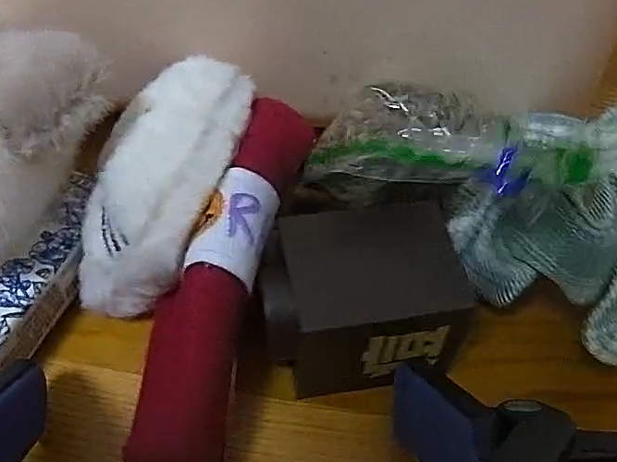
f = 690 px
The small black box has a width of 1.9 inches.
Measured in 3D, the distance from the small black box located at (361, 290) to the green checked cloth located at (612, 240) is 2.4 inches.
